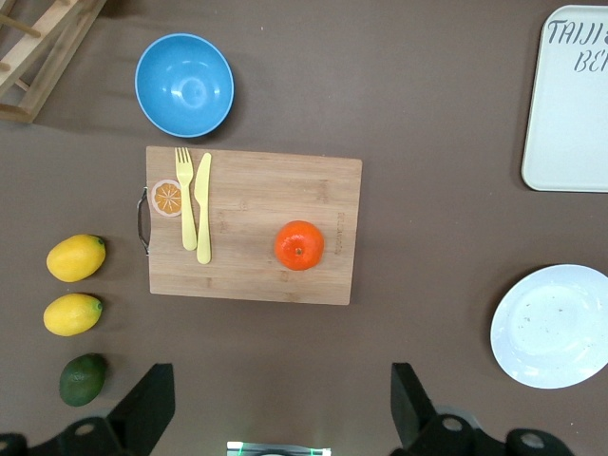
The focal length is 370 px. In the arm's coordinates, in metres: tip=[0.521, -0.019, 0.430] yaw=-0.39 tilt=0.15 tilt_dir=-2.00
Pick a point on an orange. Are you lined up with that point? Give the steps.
Orange: at (298, 241)
Spot straight below the gripper: (301, 207)
Offset right in the picture: about -0.004 m
Offset up in the picture: about -0.040 m
Picture right, in the arm's axes = (cos(yaw), sin(yaw)) = (cos(-0.39), sin(-0.39)) = (0.925, -0.380)
Picture up, in the arm's axes = (-sin(yaw), cos(yaw)) = (0.380, 0.925)
Move = offset right * picture right + offset up * picture up = -0.004 * (0.925, -0.380) + (-0.040) * (0.380, 0.925) = (-0.019, -0.035) m
Goal = tip + move = (0.521, -0.019) + (-0.019, -0.035) = (0.502, -0.054) m
Length of the move = sqrt((-0.019)^2 + (-0.035)^2) = 0.040 m
Lined up (within 0.02 m)? 0.040 >= 0.02, so no
